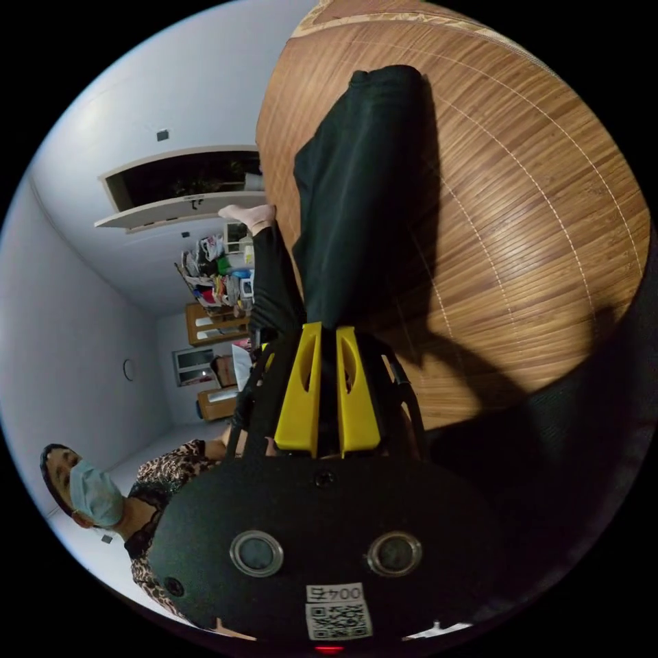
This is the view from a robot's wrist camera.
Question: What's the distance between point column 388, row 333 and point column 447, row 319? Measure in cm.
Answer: Roughly 11.3 cm.

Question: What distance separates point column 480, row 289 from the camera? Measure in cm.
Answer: Somewhere near 16.5 cm.

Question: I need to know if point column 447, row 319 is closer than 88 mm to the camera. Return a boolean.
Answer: False

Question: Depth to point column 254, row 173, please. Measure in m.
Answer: It's roughly 2.664 m from the lens.

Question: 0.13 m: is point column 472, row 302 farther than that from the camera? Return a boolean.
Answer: True

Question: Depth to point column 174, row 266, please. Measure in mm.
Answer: I'd say 3071 mm.

